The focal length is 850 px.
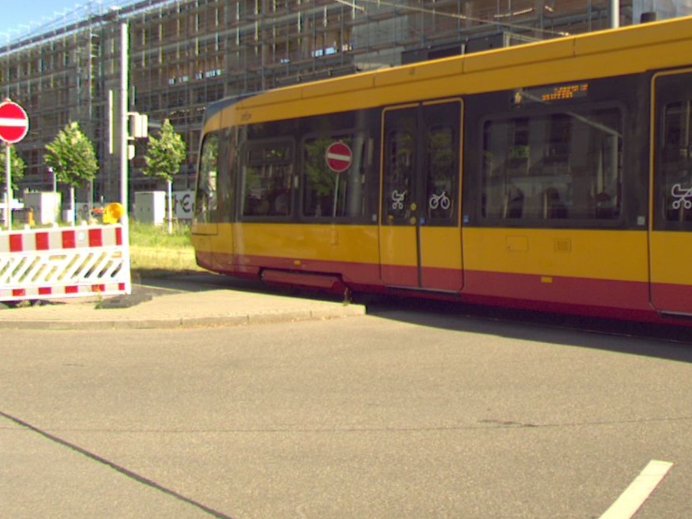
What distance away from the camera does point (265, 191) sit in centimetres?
1368

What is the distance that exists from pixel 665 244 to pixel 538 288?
65.8 inches

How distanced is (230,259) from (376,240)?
12.2ft

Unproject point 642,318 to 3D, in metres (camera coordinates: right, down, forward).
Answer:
(3.05, 0.60, 8.63)

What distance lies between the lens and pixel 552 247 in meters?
9.33

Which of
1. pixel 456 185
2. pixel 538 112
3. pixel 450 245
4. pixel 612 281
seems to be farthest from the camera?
pixel 456 185

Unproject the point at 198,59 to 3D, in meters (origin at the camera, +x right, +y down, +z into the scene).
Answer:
(-12.45, -16.65, 72.71)

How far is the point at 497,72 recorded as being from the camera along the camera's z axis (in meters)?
9.92

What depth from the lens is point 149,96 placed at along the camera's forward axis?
79410mm

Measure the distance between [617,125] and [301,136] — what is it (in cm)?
473

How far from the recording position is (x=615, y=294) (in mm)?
8771

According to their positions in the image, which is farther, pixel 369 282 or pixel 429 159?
pixel 369 282

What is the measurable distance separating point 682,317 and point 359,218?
16.5 feet

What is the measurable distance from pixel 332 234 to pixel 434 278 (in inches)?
81.4

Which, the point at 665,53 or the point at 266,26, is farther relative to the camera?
the point at 266,26

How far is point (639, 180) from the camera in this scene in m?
8.44

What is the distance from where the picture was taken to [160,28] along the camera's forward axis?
259 feet

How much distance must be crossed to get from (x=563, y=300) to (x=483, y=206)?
1.83m

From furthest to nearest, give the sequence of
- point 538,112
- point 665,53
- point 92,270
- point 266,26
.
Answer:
point 266,26
point 92,270
point 538,112
point 665,53

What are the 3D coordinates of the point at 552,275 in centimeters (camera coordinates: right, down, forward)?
(232, 17, 938)

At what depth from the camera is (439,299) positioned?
10.9 metres

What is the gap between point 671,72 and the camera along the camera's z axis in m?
8.17
